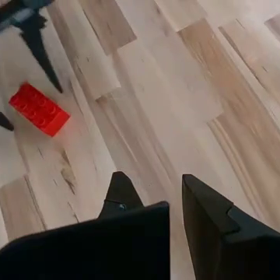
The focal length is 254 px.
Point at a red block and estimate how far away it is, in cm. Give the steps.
Location: (38, 109)
Endpoints: (17, 90), (61, 127)
Size in pixels = sqrt((61 - 17)^2 + (127 - 90)^2) = 57 px
Physical size ≈ 6.4 cm
Distance = focal length * physical size / size in pixels = 254 * 6.4 / 57 = 28.5 cm
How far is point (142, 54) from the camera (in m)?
0.300
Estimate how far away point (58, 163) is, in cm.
27.4
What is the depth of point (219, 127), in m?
0.260
